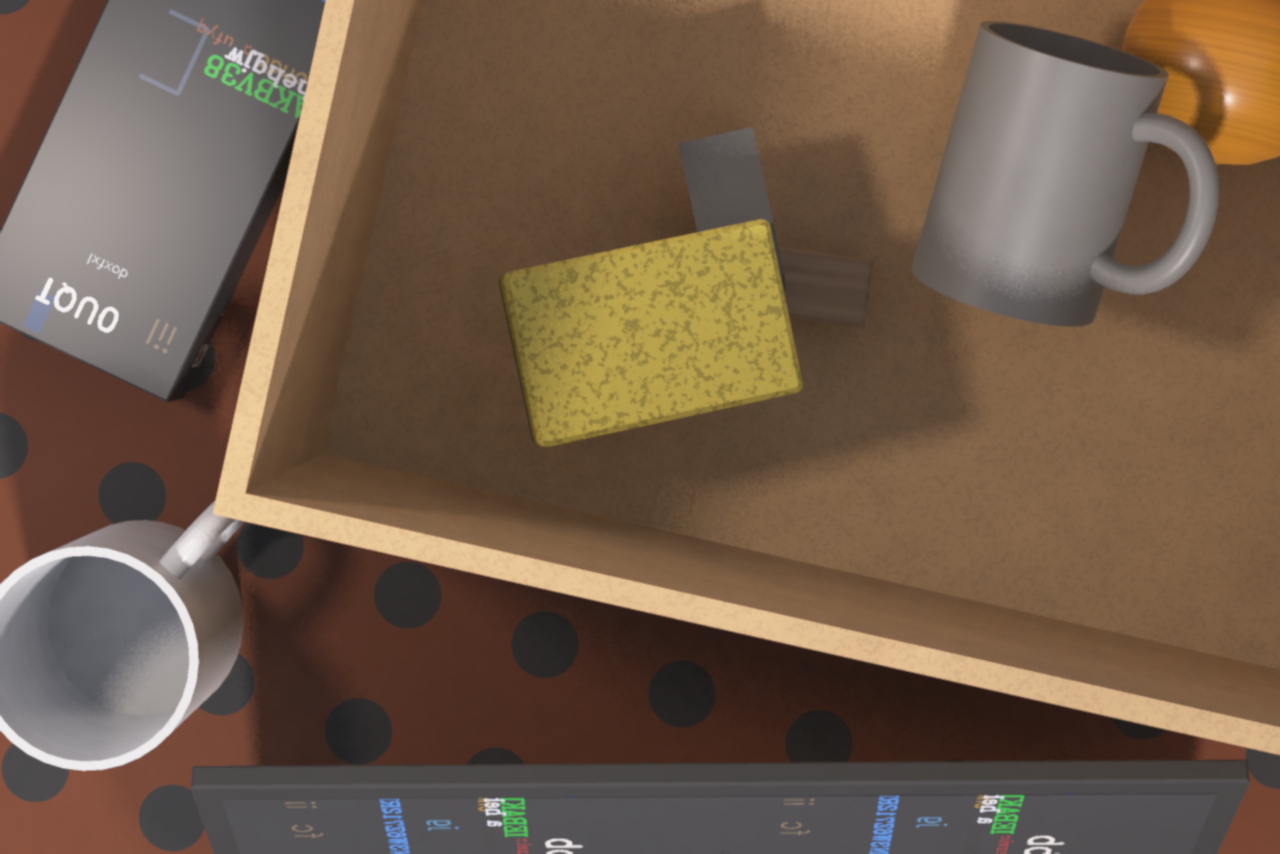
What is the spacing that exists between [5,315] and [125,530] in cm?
9.0

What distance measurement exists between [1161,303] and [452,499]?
0.281 metres

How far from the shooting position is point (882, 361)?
109.7cm

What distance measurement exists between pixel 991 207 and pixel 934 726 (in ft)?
0.710

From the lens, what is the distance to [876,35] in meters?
1.091

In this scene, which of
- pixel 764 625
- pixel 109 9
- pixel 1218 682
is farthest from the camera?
pixel 109 9

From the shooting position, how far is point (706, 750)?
1107 mm

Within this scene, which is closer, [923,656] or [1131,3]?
[923,656]

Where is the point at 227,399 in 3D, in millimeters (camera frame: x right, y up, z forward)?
(-156, 10, 1101)

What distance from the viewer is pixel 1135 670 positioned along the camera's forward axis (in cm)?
96.5

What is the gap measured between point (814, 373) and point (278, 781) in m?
0.285

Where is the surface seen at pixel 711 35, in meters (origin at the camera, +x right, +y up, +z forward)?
(0.027, 0.147, 1.091)

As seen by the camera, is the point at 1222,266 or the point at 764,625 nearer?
the point at 764,625

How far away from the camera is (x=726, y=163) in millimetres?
1035

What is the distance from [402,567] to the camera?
1104 mm

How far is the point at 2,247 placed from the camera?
1058 mm

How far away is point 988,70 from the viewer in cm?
100.2
